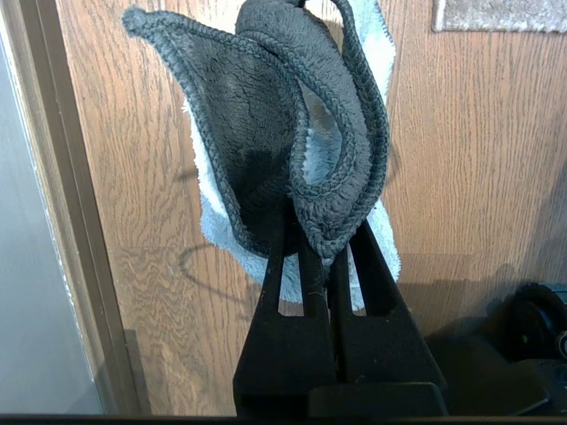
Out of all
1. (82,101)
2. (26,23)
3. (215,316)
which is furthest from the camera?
(215,316)

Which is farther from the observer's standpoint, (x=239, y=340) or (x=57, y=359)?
(x=239, y=340)

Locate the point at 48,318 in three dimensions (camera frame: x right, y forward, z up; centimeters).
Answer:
(-27.3, 44.5, -12.4)

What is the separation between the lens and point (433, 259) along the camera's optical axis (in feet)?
1.73

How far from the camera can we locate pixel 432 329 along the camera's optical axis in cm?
57.5

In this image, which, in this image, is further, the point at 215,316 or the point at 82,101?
the point at 215,316

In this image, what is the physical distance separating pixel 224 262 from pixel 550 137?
1.442ft

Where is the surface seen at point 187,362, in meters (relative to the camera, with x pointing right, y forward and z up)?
(-0.155, 0.617, -0.242)

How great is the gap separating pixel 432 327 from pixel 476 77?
35.6 centimetres

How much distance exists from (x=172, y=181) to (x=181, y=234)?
0.08m

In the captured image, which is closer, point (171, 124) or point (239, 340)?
point (171, 124)

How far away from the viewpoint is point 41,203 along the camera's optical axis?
422mm

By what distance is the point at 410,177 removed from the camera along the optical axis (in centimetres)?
48.2

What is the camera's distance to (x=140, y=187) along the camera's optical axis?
0.50 meters

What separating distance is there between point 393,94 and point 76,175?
1.263 feet

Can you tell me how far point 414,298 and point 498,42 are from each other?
13.46 inches

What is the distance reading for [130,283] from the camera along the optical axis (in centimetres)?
55.8

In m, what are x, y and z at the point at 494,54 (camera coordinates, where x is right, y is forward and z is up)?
(0.232, 0.421, 0.174)

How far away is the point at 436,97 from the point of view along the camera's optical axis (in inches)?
17.41

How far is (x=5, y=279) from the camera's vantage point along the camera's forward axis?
0.38 m

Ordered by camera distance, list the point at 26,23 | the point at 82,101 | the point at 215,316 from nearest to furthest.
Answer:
the point at 26,23 → the point at 82,101 → the point at 215,316

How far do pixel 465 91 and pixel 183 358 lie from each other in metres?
0.55

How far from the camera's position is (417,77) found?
43.4cm
